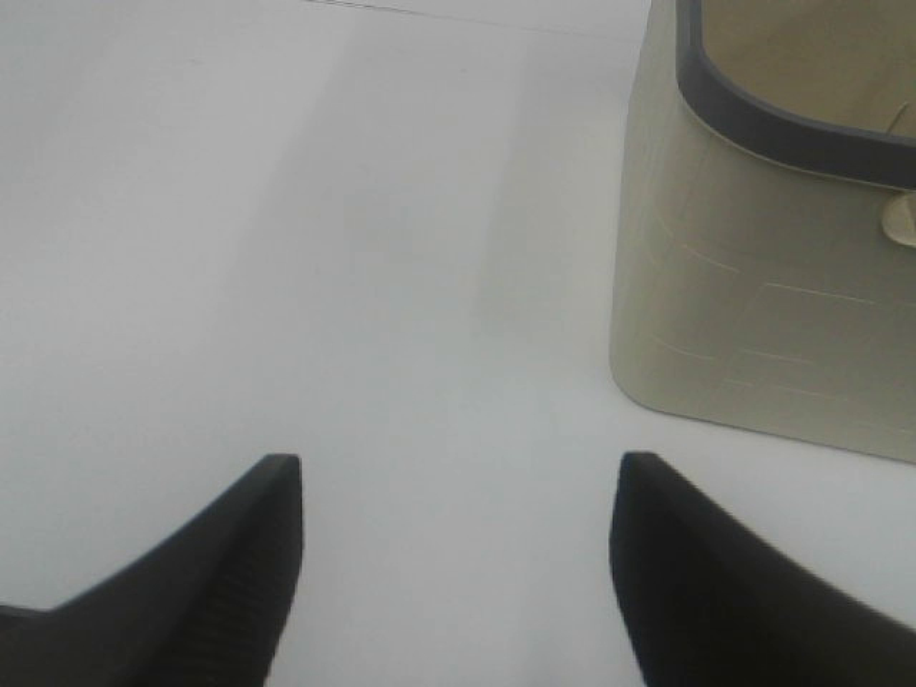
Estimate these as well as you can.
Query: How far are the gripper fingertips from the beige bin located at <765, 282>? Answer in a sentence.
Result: The separation between the fingertips and the beige bin located at <765, 282> measures 0.227 meters.
